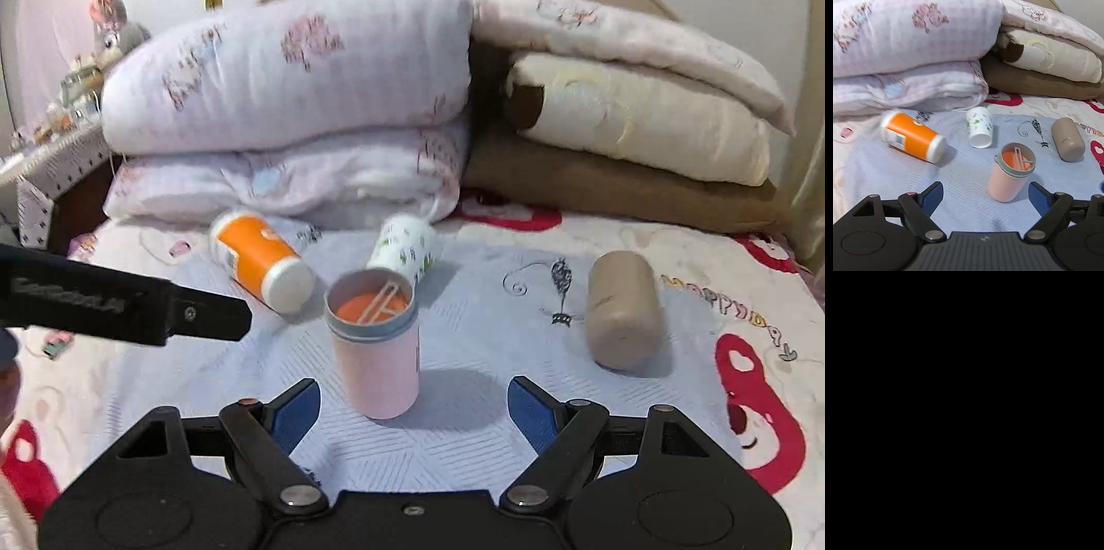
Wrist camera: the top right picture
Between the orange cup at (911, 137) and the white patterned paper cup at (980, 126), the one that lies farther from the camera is the white patterned paper cup.
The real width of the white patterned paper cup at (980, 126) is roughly six centimetres.
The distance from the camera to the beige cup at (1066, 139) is forty centimetres.
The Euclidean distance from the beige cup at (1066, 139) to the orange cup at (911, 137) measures thirty-six centimetres.
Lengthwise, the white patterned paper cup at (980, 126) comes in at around ten centimetres.
